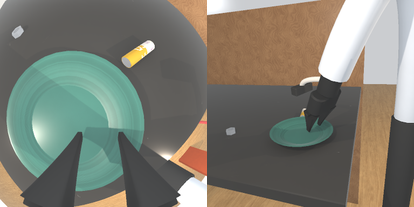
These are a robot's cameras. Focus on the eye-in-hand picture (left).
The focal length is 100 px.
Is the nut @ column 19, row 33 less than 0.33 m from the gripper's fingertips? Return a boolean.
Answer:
True
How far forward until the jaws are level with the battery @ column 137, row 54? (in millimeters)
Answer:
46 mm
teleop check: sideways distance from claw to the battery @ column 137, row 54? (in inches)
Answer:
Right: 2 in
